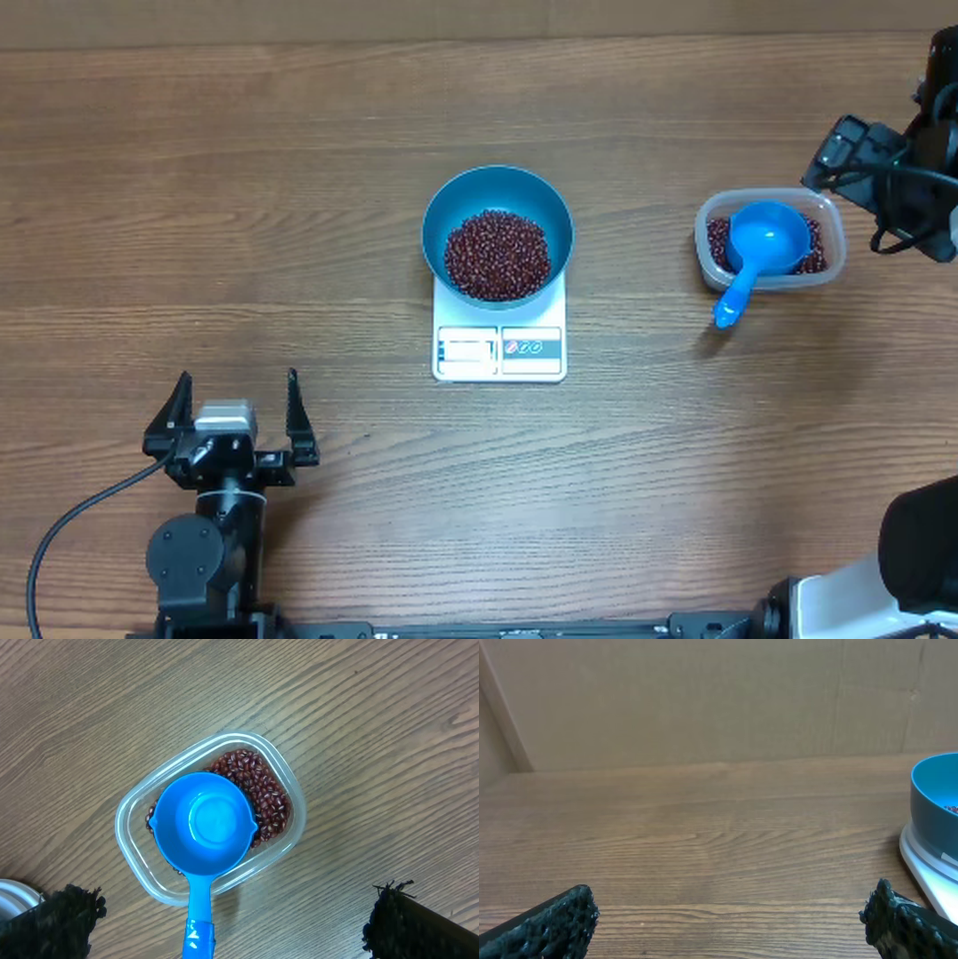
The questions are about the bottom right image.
**Question:** How far should the end effector advance along its axis to be level with the scale at pixel (936, 871)?
**Answer:** 14.9 centimeters

**Question:** So is the scale at pixel (936, 871) left of the fingers, or right of them?
**Answer:** right

